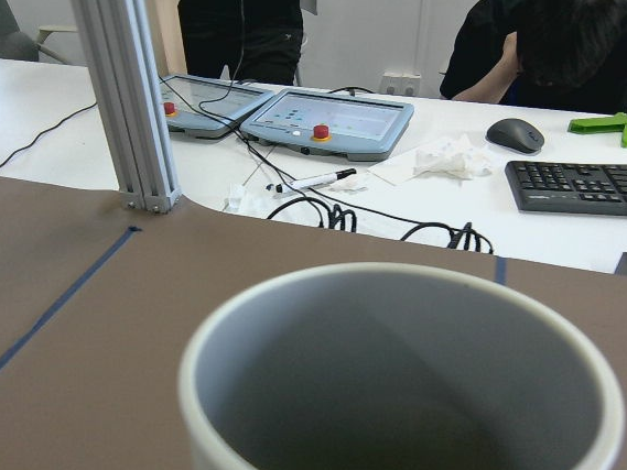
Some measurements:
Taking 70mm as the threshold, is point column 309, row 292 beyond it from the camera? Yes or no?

Yes

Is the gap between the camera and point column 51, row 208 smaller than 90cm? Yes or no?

Yes

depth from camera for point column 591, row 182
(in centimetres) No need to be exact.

Around 81cm

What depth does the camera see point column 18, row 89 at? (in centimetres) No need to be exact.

Around 126cm

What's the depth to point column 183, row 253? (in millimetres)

Around 544mm

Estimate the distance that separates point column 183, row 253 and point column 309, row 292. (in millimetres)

Around 424mm

